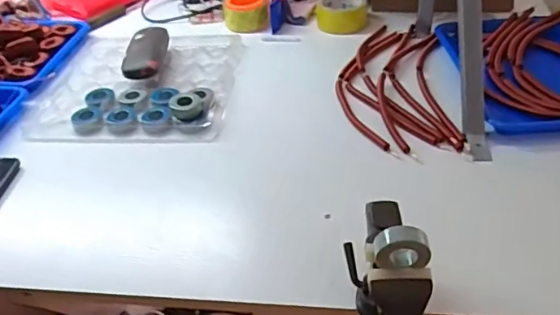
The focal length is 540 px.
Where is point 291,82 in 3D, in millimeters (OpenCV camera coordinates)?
(18, -121, 863)

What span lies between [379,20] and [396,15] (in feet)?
0.111

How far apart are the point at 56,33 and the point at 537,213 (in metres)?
0.883

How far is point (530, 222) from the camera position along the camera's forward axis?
63.8cm

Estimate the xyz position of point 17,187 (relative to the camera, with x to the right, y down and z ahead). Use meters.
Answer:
(-0.345, 0.039, 0.708)

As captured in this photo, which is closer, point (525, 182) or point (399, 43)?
point (525, 182)

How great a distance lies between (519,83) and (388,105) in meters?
0.210

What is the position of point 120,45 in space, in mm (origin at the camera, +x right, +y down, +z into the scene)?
(-302, -212, 1015)

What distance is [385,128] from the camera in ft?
2.436

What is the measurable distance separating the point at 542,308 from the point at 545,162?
211 mm

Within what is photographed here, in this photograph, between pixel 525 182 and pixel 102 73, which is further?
pixel 102 73

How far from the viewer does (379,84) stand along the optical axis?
0.819 m

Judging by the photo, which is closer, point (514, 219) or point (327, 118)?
point (514, 219)

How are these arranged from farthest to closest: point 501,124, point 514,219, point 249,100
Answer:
point 249,100 > point 501,124 > point 514,219

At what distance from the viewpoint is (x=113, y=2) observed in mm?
1177

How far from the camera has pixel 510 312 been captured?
54.4 cm

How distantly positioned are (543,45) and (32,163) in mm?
814

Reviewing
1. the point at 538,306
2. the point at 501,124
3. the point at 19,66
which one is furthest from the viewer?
the point at 19,66

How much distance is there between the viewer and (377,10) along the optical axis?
105.6 centimetres

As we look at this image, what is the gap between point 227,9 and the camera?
3.445ft

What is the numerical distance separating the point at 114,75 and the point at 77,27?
19.3 cm

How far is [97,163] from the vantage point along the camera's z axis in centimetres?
74.7

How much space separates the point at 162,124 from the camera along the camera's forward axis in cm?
79.9
